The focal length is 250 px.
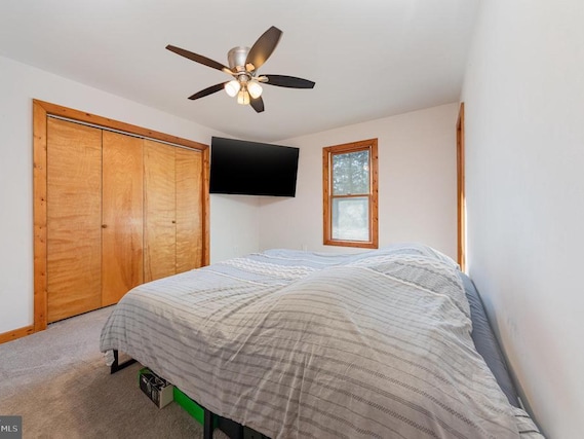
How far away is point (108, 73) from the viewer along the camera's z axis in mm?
2425

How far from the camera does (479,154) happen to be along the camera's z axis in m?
1.66

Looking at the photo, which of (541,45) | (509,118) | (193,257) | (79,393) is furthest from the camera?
(193,257)

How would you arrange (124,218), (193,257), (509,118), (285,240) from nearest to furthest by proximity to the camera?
(509,118), (124,218), (193,257), (285,240)

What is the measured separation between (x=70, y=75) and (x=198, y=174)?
1.85 m

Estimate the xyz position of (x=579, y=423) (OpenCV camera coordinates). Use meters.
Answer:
(0.59, 0.42, 0.54)

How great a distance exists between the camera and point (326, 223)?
13.9ft

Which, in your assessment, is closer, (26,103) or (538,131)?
(538,131)

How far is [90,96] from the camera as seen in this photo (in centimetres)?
270

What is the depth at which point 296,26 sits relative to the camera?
1.85m

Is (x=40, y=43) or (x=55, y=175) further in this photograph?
(x=55, y=175)

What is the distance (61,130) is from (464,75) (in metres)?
4.16

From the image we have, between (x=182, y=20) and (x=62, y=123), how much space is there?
188 centimetres

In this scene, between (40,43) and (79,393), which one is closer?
(79,393)

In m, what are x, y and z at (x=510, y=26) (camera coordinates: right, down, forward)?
(0.85, -0.75, 1.01)

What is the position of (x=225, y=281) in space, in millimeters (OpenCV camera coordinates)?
(-470, 429, 1699)

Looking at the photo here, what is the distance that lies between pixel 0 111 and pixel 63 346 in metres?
2.19

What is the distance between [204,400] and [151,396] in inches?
25.1

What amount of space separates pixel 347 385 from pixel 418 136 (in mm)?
3530

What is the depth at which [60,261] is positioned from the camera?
2.51m

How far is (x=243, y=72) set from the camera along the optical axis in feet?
5.95

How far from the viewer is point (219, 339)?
109 centimetres

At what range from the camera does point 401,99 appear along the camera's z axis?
3126mm
